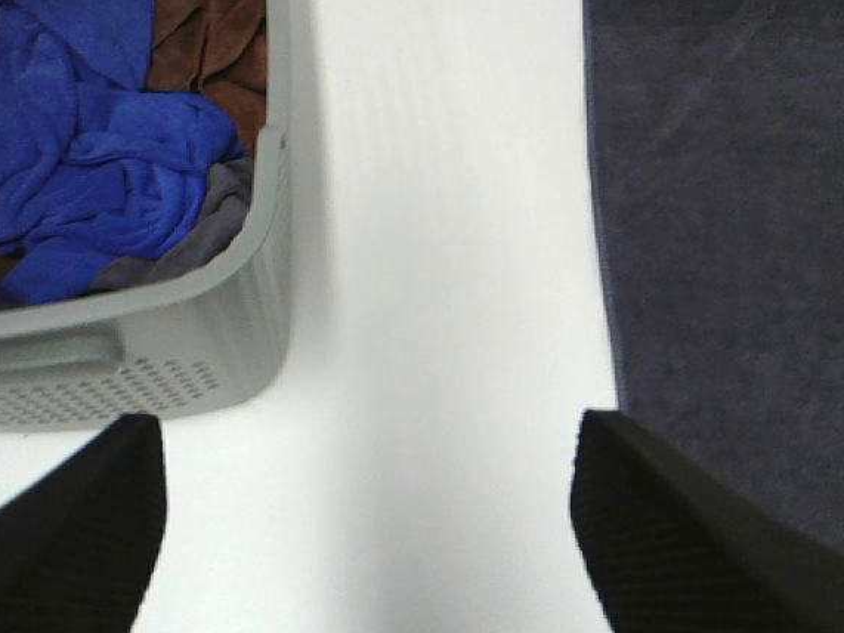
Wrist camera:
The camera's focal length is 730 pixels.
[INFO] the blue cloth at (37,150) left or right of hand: Left.
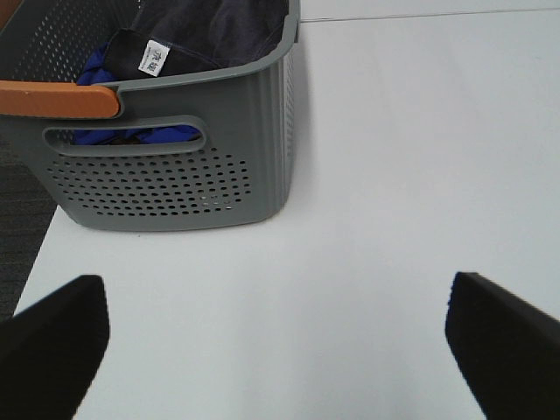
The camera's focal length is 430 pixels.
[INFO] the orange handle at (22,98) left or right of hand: Left.
